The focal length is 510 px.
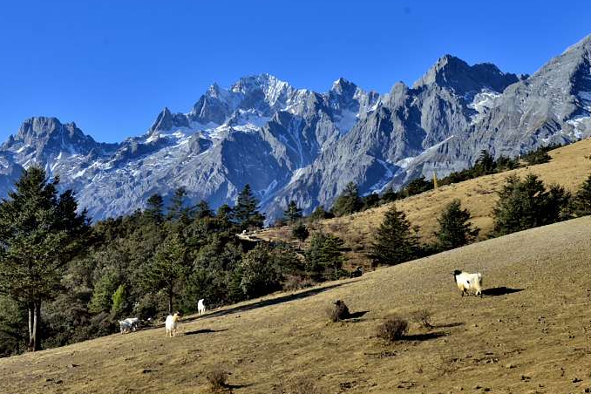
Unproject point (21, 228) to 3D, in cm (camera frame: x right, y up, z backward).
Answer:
(-2114, -249, -4000)

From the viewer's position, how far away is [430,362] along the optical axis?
47.2 ft

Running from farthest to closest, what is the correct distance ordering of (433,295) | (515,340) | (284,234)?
(284,234) → (433,295) → (515,340)

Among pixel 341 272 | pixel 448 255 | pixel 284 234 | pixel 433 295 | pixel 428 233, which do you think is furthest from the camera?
pixel 284 234

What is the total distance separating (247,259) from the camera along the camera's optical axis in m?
54.4

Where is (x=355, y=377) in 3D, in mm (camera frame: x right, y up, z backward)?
(1704, -5152, -14378)

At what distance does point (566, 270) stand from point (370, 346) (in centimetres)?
1120

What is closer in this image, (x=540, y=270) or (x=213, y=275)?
(x=540, y=270)

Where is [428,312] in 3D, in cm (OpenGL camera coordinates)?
(523, -455, -1982)

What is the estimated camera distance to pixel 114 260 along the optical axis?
71.2 metres

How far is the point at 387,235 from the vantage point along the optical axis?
2135 inches

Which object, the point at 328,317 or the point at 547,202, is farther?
the point at 547,202

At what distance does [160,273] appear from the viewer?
3995cm

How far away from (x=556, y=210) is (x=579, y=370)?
44633mm

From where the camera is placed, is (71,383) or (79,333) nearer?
(71,383)

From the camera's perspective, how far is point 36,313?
36.6m

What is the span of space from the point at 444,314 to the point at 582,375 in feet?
26.7

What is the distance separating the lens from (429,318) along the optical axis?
19008 millimetres

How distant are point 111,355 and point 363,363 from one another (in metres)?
12.9

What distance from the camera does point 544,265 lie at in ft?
78.9

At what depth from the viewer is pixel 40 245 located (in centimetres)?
3664

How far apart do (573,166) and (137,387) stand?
259ft

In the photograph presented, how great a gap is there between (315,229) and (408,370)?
204 feet
